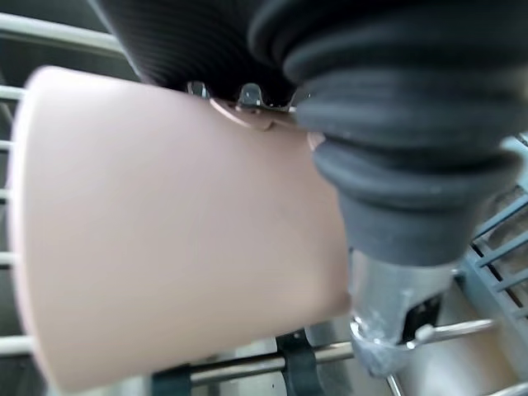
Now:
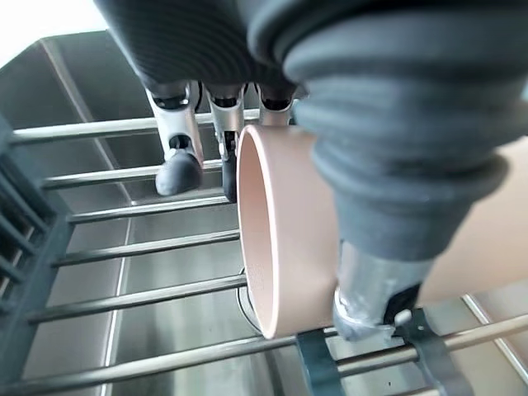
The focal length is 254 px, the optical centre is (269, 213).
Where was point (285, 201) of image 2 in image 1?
[146, 160]
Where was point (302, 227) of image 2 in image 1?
[163, 197]
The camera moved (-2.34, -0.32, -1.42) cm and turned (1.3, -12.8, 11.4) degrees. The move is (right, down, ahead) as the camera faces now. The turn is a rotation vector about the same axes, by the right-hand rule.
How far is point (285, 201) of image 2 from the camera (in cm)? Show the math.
In image 1: (146, 160)
Lens distortion: small
Without the rotation = (146, 160) rotated by (-1.3, 12.8, -11.4) degrees = (204, 188)
Shift in x = 204 - 285 = -81 px
Pixels from centre = 204 - 269 = -65 px
Depth = (focal length · move right - pixels from centre · move ahead) / shift = (254 · (-2.34) - (-65) · (-1.42)) / (-81) = (-594.36 - 92.3) / (-81) = -686.66 / (-81) = 8.5 cm
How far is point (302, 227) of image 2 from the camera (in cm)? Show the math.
In image 1: (163, 197)
Lens distortion: small
Without the rotation = (163, 197) rotated by (-1.3, 12.8, -11.4) degrees = (224, 218)
Shift in x = 224 - 302 = -78 px
Pixels from centre = 224 - 269 = -45 px
Depth = (focal length · move right - pixels from centre · move ahead) / shift = (254 · (-2.34) - (-45) · (-1.42)) / (-78) = (-594.36 - 63.9) / (-78) = -658.26 / (-78) = 8.4 cm
